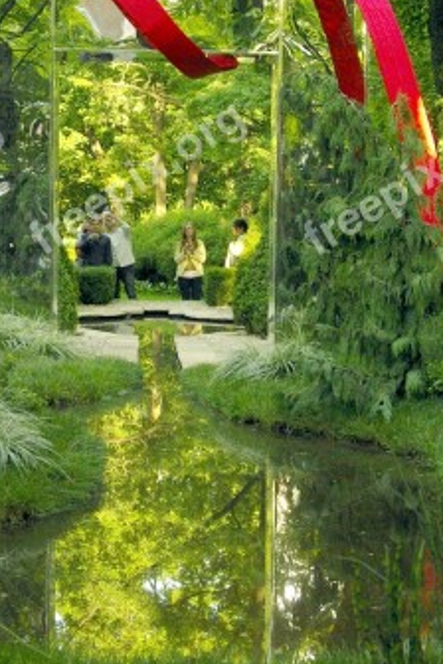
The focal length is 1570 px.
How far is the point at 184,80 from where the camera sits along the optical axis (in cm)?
2910

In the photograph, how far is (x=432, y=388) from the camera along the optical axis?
1083 cm

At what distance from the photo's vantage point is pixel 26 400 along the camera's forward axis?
10.5m

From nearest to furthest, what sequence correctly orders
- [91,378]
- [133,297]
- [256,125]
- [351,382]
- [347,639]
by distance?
[347,639]
[351,382]
[91,378]
[133,297]
[256,125]

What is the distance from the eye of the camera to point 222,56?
15.0 m

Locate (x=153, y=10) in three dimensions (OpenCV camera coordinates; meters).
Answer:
(-0.62, -2.91, 14.05)

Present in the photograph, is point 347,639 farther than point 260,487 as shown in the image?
No

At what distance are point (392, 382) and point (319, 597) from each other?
4040 millimetres

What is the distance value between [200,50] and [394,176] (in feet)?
14.1

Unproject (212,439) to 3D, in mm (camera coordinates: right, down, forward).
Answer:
(-63, 757, 11082)

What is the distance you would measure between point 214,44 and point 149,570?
8.39 metres

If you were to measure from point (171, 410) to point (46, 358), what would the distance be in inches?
60.9

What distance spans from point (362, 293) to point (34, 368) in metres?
3.26

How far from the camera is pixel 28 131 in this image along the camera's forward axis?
15.1 meters

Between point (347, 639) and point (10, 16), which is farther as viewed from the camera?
point (10, 16)

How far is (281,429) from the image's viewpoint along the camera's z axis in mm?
11435

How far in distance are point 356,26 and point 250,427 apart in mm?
4916

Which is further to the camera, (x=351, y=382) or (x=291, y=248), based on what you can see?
(x=291, y=248)

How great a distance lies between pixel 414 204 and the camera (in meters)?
10.8

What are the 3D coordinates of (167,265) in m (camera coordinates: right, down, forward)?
(-0.93, -1.14, 26.85)

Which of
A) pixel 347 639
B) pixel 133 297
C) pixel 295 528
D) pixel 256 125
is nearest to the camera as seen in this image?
pixel 347 639

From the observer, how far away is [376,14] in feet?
43.4

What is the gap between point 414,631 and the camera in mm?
4000
